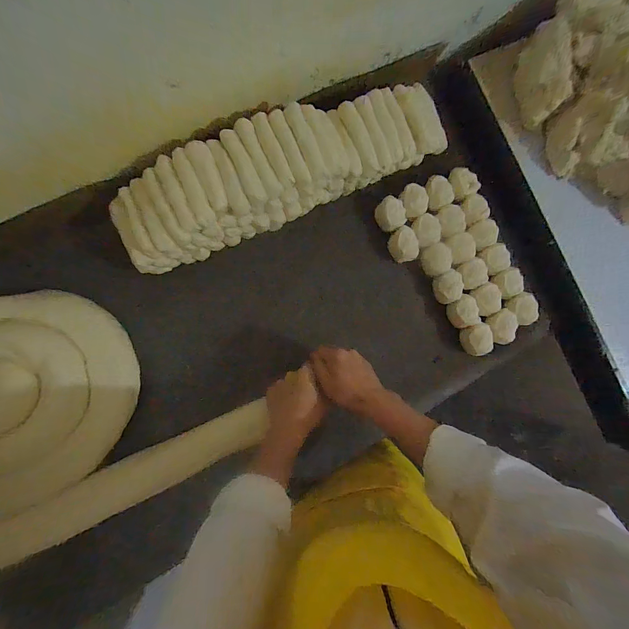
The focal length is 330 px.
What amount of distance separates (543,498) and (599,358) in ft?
1.547

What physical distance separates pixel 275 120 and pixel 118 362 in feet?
1.482

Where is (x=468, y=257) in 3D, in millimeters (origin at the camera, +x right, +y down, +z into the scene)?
(293, -109, 628)

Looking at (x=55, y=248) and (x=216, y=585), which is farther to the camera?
(x=55, y=248)

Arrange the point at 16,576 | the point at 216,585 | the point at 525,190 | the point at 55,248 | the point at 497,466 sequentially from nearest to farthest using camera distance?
the point at 216,585 → the point at 497,466 → the point at 16,576 → the point at 55,248 → the point at 525,190

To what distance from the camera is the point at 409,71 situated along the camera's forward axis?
59.9cm

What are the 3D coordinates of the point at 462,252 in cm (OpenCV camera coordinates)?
(28.3, -11.8, 63.0)

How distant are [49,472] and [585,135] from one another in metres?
1.026

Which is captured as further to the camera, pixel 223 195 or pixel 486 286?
pixel 486 286

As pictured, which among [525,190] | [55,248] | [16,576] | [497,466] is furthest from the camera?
[525,190]

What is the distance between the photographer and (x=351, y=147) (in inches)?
21.60

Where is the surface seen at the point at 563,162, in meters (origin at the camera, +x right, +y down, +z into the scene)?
(0.462, -0.282, 0.612)

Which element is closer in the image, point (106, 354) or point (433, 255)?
point (106, 354)

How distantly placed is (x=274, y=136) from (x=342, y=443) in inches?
21.43

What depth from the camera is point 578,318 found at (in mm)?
666

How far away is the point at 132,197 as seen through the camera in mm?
511

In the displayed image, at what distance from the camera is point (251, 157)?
48.8cm

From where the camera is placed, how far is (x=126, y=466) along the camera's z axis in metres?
0.539

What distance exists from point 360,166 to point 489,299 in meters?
0.341

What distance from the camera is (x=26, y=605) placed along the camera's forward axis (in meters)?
0.443

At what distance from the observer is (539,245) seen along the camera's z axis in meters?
0.656

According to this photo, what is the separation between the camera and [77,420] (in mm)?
501

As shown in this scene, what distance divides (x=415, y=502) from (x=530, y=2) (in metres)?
0.894
